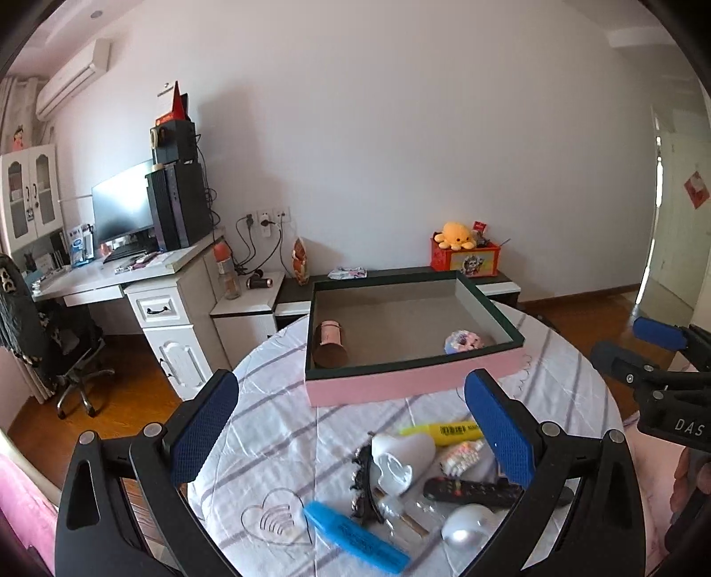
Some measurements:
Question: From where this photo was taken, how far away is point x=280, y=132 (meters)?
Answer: I'd estimate 1.143 meters.

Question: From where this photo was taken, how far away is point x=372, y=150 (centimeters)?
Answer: Estimated at 121.6 centimeters.

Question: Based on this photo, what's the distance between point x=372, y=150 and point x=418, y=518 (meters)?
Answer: It's about 1.374 meters.

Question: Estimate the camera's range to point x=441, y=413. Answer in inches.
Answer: Approximately 11.2 inches.

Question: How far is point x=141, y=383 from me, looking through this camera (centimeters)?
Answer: Depth: 124.2 centimeters.

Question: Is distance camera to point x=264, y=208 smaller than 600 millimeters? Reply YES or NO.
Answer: NO.

